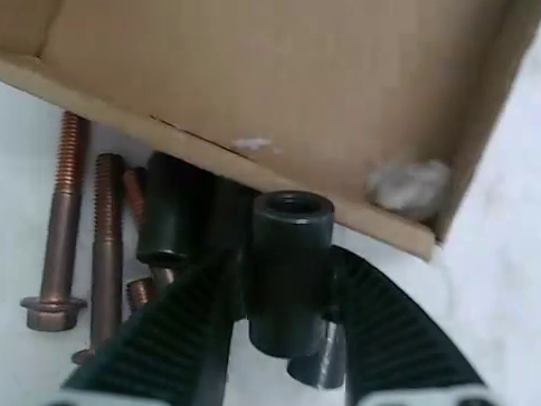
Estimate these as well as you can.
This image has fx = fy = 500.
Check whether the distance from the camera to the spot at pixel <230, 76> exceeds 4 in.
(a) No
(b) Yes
(b)
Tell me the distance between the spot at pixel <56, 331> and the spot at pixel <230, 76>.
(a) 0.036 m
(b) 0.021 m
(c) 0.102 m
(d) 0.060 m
(c)
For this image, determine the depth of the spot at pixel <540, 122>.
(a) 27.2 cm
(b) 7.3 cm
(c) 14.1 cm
(c)
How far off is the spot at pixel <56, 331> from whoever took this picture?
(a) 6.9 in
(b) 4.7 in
(a)
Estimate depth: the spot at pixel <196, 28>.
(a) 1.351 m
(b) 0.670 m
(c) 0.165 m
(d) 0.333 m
(c)
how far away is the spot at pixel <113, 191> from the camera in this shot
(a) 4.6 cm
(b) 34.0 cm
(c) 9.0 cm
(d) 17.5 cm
(d)
